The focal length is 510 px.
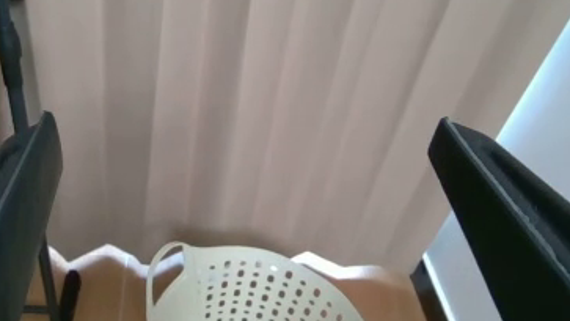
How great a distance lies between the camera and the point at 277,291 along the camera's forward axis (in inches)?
44.79

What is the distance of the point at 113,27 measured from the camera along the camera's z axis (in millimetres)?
923

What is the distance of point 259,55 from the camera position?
1003 millimetres

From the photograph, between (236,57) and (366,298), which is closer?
(236,57)

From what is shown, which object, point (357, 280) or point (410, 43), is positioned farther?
point (357, 280)

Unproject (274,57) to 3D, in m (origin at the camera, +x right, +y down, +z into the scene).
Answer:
(-0.023, -0.204, 1.011)

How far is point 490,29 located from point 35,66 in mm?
884

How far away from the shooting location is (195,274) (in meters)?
1.067

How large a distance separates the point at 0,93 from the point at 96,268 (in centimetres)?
53.4

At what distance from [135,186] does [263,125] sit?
0.334m

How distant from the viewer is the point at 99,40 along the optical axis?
3.053 ft

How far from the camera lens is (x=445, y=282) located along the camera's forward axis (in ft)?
4.330

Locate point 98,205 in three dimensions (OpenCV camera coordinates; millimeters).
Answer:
(-454, 110, 1185)

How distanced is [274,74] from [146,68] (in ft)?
0.840

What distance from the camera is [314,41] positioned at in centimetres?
100.3

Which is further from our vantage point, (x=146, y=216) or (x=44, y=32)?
(x=146, y=216)

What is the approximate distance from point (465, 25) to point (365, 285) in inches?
29.15

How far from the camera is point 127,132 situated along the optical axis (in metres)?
1.065

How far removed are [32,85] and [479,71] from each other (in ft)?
2.998

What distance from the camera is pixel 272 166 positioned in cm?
119.2

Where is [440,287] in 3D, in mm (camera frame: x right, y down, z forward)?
(387, 319, 1341)
